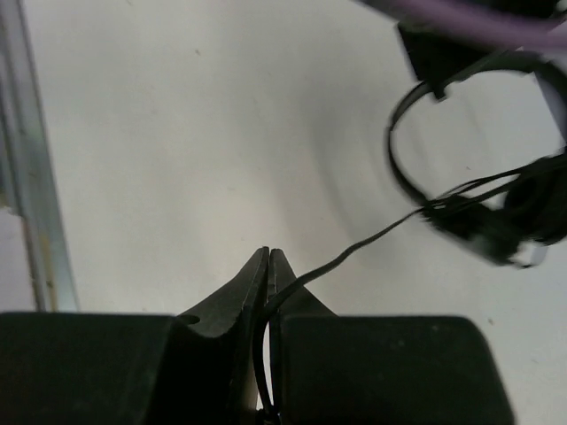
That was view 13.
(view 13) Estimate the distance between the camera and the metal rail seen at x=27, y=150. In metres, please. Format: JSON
{"result_m": 0.427}
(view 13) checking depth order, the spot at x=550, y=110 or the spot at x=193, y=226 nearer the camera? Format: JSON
{"result": "spot at x=193, y=226"}
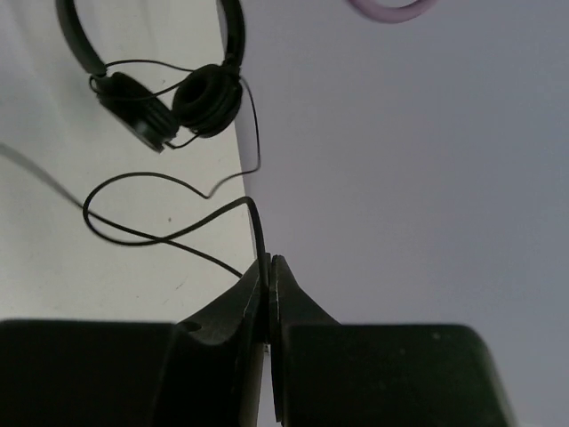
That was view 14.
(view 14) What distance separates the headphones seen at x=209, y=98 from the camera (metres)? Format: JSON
{"result_m": 0.317}
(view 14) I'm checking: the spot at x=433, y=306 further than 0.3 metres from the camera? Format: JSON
{"result": true}
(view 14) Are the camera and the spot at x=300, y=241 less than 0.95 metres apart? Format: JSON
{"result": true}
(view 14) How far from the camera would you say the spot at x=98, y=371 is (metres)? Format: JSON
{"result_m": 0.031}
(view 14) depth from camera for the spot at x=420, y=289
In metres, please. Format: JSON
{"result_m": 0.653}
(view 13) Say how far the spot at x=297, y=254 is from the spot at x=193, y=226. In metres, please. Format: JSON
{"result_m": 0.133}
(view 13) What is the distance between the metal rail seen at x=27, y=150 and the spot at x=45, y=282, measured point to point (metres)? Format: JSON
{"result_m": 0.167}
